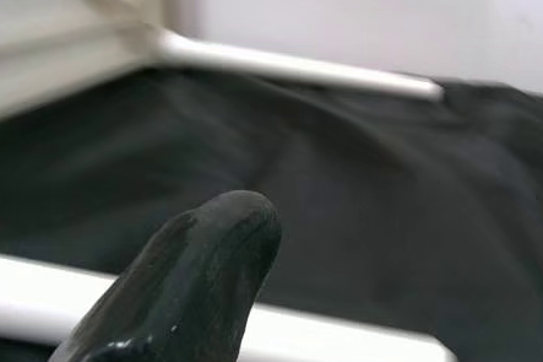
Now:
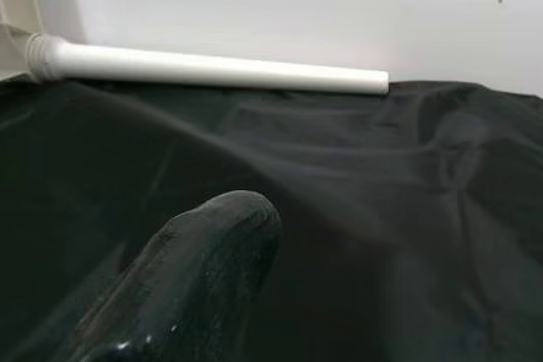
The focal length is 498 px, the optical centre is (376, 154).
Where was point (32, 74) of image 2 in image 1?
[156, 62]
